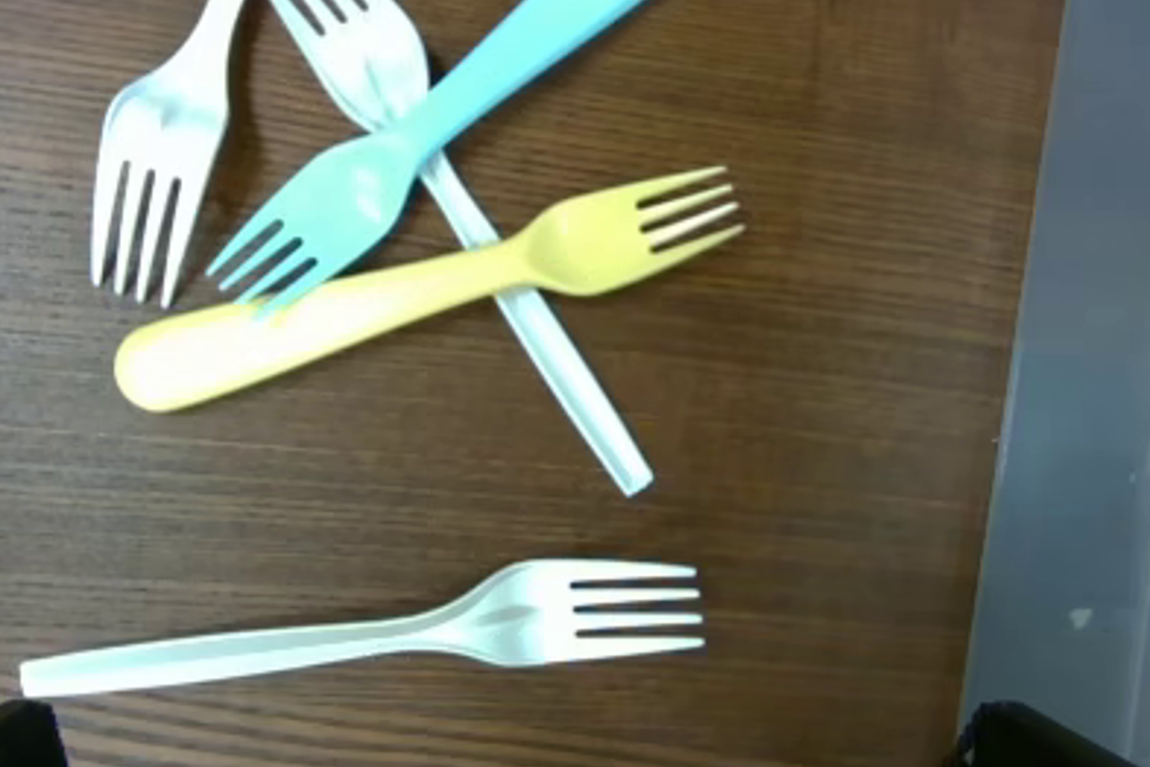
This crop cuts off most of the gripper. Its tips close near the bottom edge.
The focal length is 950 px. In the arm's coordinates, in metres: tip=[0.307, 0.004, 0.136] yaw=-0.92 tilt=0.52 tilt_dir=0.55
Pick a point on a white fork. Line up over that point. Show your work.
White fork: at (516, 625)
Spot straight below the gripper: (483, 581)
Offset right in the image ≈ 0.008 m
Offset up in the image ≈ -0.011 m
Image right, in the arm's axes = (cos(yaw), sin(yaw)) = (cos(-0.92), sin(-0.92)) = (0.606, -0.796)
Image up, in the arm's axes = (-sin(yaw), cos(yaw)) = (0.796, 0.606)
Move = offset right * image right + offset up * image up = 0.008 * (0.606, -0.796) + (-0.011) * (0.796, 0.606) = (-0.004, -0.013) m
New position = tip + move = (0.307, 0.004) + (-0.004, -0.013) = (0.303, -0.009) m
Distance to move = sqrt((-0.004)^2 + (-0.013)^2) = 0.014 m
Lined up before the move (within 0.02 m)? 0.014 < 0.02, so yes
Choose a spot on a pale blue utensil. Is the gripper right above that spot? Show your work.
Pale blue utensil: at (317, 229)
Spot straight below the gripper: (483, 581)
Offset right in the image ≈ -0.042 m
Offset up in the image ≈ 0.086 m
Image right, in the arm's axes = (cos(yaw), sin(yaw)) = (cos(-0.92), sin(-0.92)) = (0.606, -0.796)
Image up, in the arm's axes = (-sin(yaw), cos(yaw)) = (0.796, 0.606)
Move = offset right * image right + offset up * image up = -0.042 * (0.606, -0.796) + 0.086 * (0.796, 0.606) = (0.043, 0.086) m
New position = tip + move = (0.307, 0.004) + (0.043, 0.086) = (0.350, 0.090) m
Distance to move = sqrt(0.043^2 + 0.086^2) = 0.096 m
Lined up (within 0.02 m)? 0.096 >= 0.02, so no
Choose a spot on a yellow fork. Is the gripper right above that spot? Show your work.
Yellow fork: at (206, 352)
Spot straight below the gripper: (483, 581)
Offset right in the image ≈ -0.069 m
Offset up in the image ≈ 0.056 m
Image right, in the arm's axes = (cos(yaw), sin(yaw)) = (cos(-0.92), sin(-0.92)) = (0.606, -0.796)
Image up, in the arm's axes = (-sin(yaw), cos(yaw)) = (0.796, 0.606)
Move = offset right * image right + offset up * image up = -0.069 * (0.606, -0.796) + 0.056 * (0.796, 0.606) = (0.003, 0.089) m
New position = tip + move = (0.307, 0.004) + (0.003, 0.089) = (0.310, 0.093) m
Distance to move = sqrt(0.003^2 + 0.089^2) = 0.089 m
Lined up (within 0.02 m)? 0.089 >= 0.02, so no
